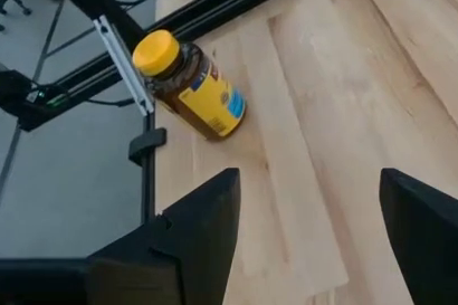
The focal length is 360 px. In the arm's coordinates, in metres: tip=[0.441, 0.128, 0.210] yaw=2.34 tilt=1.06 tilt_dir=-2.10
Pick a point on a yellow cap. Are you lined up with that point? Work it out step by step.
Yellow cap: pixel (156, 49)
Going straight down, the gripper lands at: (420, 303)
Error right in the picture ≈ -0.179 m
Error up in the picture ≈ 0.214 m
Picture right, in the arm's axes = (cos(yaw), sin(yaw)) = (cos(2.34), sin(2.34)) = (-0.696, 0.718)
Picture up, in the arm's axes = (-sin(yaw), cos(yaw)) = (-0.718, -0.696)
Move = error right * picture right + error up * picture up = -0.179 * (-0.696, 0.718) + 0.214 * (-0.718, -0.696) = (-0.029, -0.277) m
Target = tip + move = (0.441, 0.128) + (-0.029, -0.277) = (0.412, -0.149) m
Distance to move = sqrt((-0.029)^2 + (-0.277)^2) = 0.279 m
Lined up (within 0.02 m)? 0.279 >= 0.02, so no
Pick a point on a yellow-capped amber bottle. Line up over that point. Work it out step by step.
Yellow-capped amber bottle: pixel (187, 84)
Going straight down, the gripper lands at: (420, 303)
Error right in the picture ≈ -0.168 m
Error up in the picture ≈ 0.196 m
Picture right, in the arm's axes = (cos(yaw), sin(yaw)) = (cos(2.34), sin(2.34)) = (-0.696, 0.718)
Picture up, in the arm's axes = (-sin(yaw), cos(yaw)) = (-0.718, -0.696)
Move = error right * picture right + error up * picture up = -0.168 * (-0.696, 0.718) + 0.196 * (-0.718, -0.696) = (-0.024, -0.257) m
Target = tip + move = (0.441, 0.128) + (-0.024, -0.257) = (0.417, -0.129) m
Distance to move = sqrt((-0.024)^2 + (-0.257)^2) = 0.258 m
Lined up before moving (within 0.02 m)? 0.258 >= 0.02, so no
